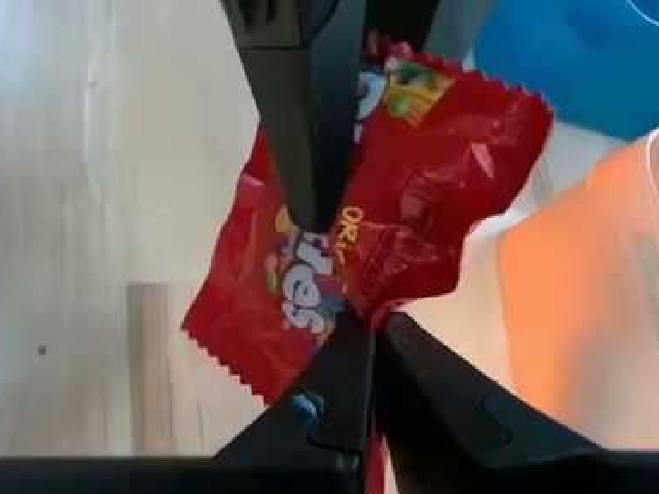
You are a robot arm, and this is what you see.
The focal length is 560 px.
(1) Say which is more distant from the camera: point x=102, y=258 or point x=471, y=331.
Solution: point x=471, y=331
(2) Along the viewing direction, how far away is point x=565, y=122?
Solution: 25.4 cm
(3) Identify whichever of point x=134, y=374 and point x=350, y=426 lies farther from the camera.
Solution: point x=134, y=374
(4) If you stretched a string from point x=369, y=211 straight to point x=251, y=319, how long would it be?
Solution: 3.9 cm
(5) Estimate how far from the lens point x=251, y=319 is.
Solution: 11.9 cm
